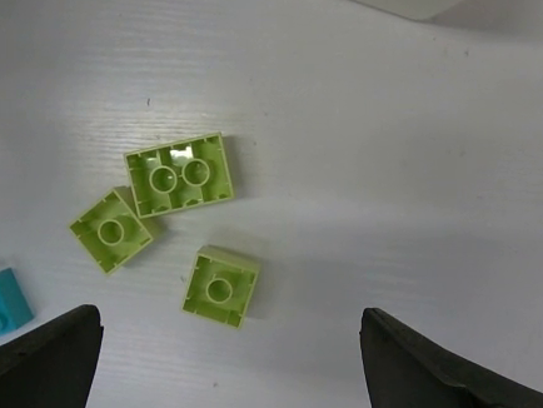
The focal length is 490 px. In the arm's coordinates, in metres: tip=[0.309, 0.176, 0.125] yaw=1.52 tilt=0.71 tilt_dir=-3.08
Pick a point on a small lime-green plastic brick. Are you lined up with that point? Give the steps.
Small lime-green plastic brick: pixel (224, 277)
Going straight down, the gripper lands at: (255, 261)
Offset right in the picture ≈ -0.015 m
Offset up in the picture ≈ -0.008 m
Picture right, in the arm's axes = (cos(yaw), sin(yaw)) = (cos(1.52), sin(1.52)) = (0.051, 0.999)
Picture up, in the arm's axes = (-sin(yaw), cos(yaw)) = (-0.999, 0.051)
Move = offset right × picture right + offset up × picture up = -0.015 × (0.051, 0.999) + (-0.008) × (-0.999, 0.051) = (0.007, -0.015) m
Target = tip + move = (0.309, 0.176) + (0.007, -0.015) = (0.316, 0.161) m
Distance to move = √(0.007² + (-0.015)²) = 0.017 m
Lined up (within 0.02 m)? 0.017 < 0.02, so yes
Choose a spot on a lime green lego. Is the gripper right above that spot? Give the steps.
Lime green lego: pixel (177, 177)
Going straight down, the gripper lands at: (255, 261)
Offset right in the picture ≈ -0.036 m
Offset up in the picture ≈ 0.041 m
Picture right, in the arm's axes = (cos(yaw), sin(yaw)) = (cos(1.52), sin(1.52)) = (0.051, 0.999)
Picture up, in the arm's axes = (-sin(yaw), cos(yaw)) = (-0.999, 0.051)
Move = offset right × picture right + offset up × picture up = -0.036 × (0.051, 0.999) + 0.041 × (-0.999, 0.051) = (-0.043, -0.034) m
Target = tip + move = (0.309, 0.176) + (-0.043, -0.034) = (0.266, 0.142) m
Distance to move = √((-0.043)² + (-0.034)²) = 0.055 m
Lined up (within 0.02 m)? 0.055 ≥ 0.02, so no
